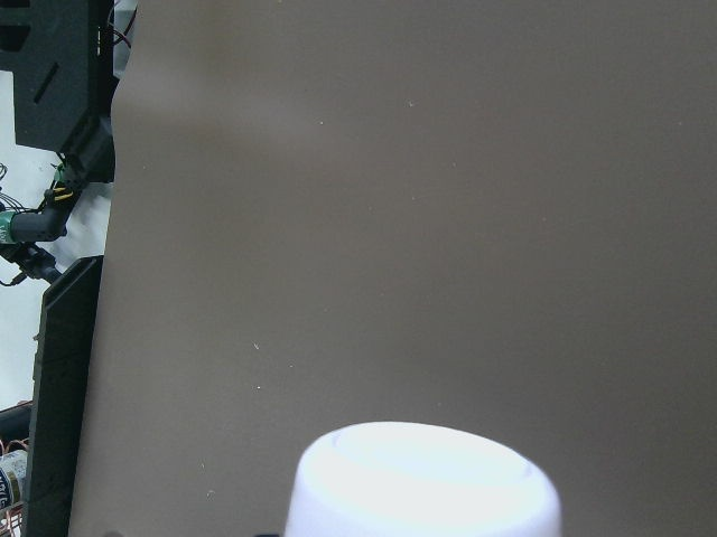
Question: Find the distance between the spot at pixel (621,203) and the camera. (Unit: mm) Roughly is fine. Write numbers in words.
Answer: two hundred eighty-nine millimetres

Question: Is the distance from the camera to the spot at pixel (632,177) smaller than the distance from the camera to the spot at pixel (426,233)?
Answer: yes

Question: Does the camera see the spot at pixel (699,223) at a greater distance than the spot at pixel (85,335)?
Answer: no

Question: what is distance between the spot at pixel (621,203) and the spot at pixel (85,335)
(Unit: mm) Roughly is fine. Write numbers in words.
Answer: five hundred ten millimetres

Question: In the actual world, the spot at pixel (699,223) is how far from the spot at pixel (632,177) in mm? Roughly is fine. Write numbers in words.
Answer: forty-one millimetres

Question: please estimate depth for the spot at pixel (565,445)
(Unit: mm) Roughly is fine. Write numbers in words.
Answer: three hundred twenty-five millimetres

